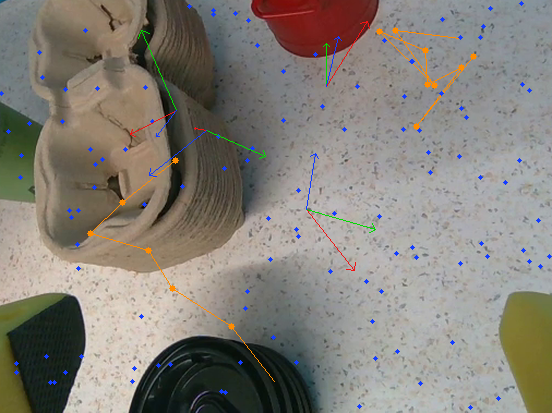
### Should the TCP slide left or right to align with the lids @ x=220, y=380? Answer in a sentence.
Relative to the gripper, the lids @ x=220, y=380 are on the left.

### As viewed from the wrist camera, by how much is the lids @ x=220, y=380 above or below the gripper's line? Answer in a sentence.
Relative to where the jaws point in the wrist view, the lids @ x=220, y=380 are 14.4 cm down.

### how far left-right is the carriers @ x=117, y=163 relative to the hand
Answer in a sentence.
Seen from the wrist camera, the carriers @ x=117, y=163 are offset from the fingertips by 11.3 cm left.

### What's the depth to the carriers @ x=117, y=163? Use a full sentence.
The distance between the camera and the carriers @ x=117, y=163 comes out to 28.7 cm.

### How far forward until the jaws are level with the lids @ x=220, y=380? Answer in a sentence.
Ignoring sideways offset, the lids @ x=220, y=380 are ahead of the fingertips along the gripper's axis by 8.8 cm.

